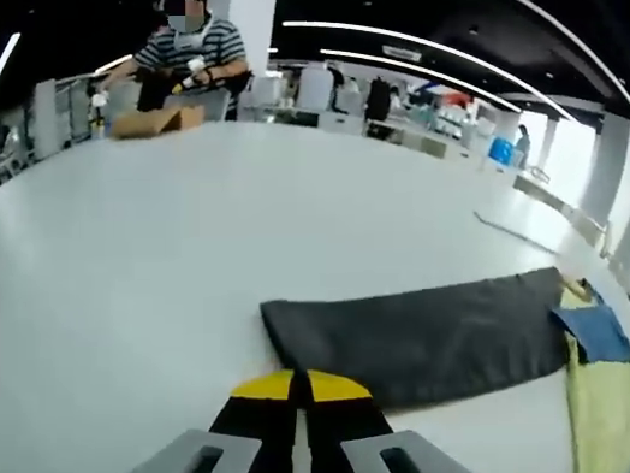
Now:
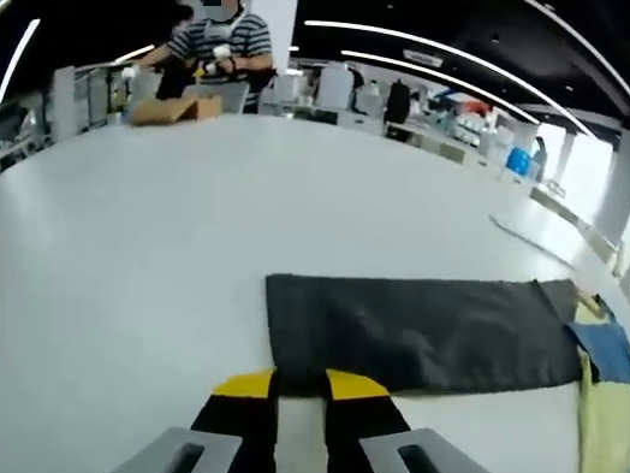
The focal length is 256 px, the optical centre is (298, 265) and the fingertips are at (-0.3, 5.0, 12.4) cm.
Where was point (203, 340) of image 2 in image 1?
[203, 353]
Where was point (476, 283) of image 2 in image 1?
[464, 285]
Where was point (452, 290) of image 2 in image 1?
[443, 297]
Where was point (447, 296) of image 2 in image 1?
[438, 304]
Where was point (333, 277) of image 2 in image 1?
[330, 301]
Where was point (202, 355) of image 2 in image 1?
[203, 368]
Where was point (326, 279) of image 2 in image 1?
[323, 303]
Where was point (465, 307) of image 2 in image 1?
[456, 312]
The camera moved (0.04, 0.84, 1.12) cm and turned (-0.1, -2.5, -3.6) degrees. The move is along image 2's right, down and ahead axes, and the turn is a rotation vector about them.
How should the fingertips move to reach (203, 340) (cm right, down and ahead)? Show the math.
Same point in image 1: (203, 353)
Lens distortion: small
With the camera's turn undone = (203, 353) rotated by (0.1, 2.5, 3.6) degrees = (210, 345)
Parallax in x = 210 - 203 = 7 px, too small to triangulate
Estimated depth ≈ 15.3 cm
Right of the camera ≈ -6.1 cm
Down from the camera ≈ 4.9 cm
From the fingertips = (right, down, depth) - fingertips = (-6.1, 4.9, 15.3) - (-0.3, 5.0, 12.4) = (-5.8, -0.1, 2.9) cm
Between the fingers? no
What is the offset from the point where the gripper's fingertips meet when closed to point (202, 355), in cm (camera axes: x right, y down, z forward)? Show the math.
Same point in image 1: (203, 368)
Lens distortion: too large to triangulate
Estimated depth ≈ 14.3 cm
Right of the camera ≈ -5.9 cm
Down from the camera ≈ 5.6 cm
From the fingertips = (right, down, depth) - fingertips = (-5.9, 5.6, 14.3) - (-0.3, 5.0, 12.4) = (-5.6, 0.6, 1.9) cm
Between the fingers? no
